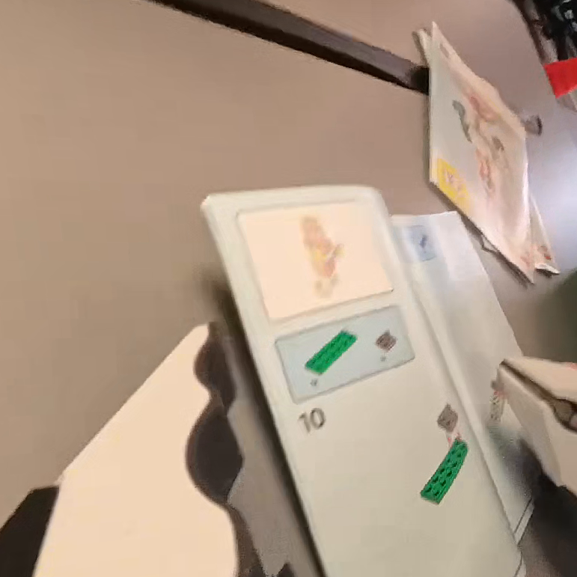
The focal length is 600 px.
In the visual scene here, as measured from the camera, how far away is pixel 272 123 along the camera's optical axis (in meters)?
0.281

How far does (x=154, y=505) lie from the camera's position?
3.39 inches

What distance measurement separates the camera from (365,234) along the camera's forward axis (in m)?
0.240

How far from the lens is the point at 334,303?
21.7 centimetres

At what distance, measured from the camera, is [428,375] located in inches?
9.30

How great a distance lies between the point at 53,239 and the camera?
7.26 inches

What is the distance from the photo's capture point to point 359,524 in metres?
0.196

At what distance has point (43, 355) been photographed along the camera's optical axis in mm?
166

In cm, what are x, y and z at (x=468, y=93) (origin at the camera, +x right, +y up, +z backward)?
(14.5, 14.5, -47.7)

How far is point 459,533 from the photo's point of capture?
221mm
